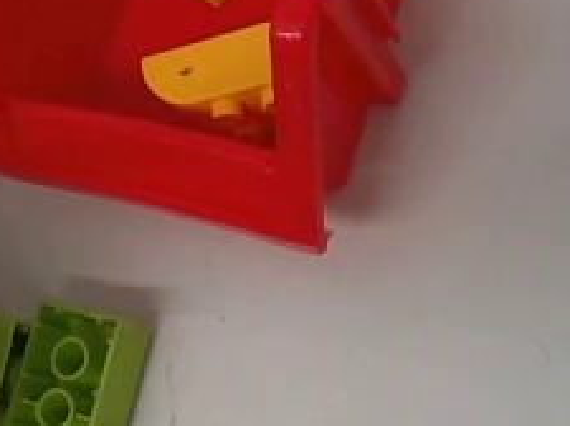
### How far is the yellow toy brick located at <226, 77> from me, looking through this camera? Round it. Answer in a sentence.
The camera is 29 cm from the yellow toy brick located at <226, 77>.

